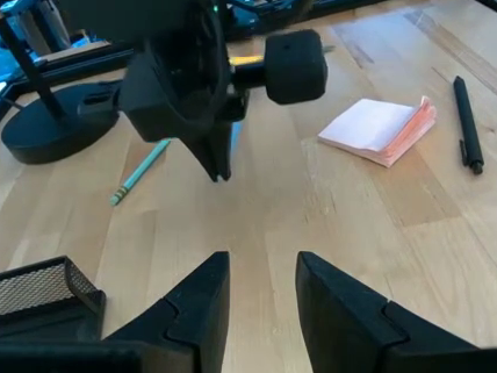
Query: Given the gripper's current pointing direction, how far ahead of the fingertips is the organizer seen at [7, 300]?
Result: 0.144 m
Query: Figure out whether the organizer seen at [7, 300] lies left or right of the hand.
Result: Left
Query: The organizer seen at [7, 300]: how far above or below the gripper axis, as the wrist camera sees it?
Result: 0.109 m down
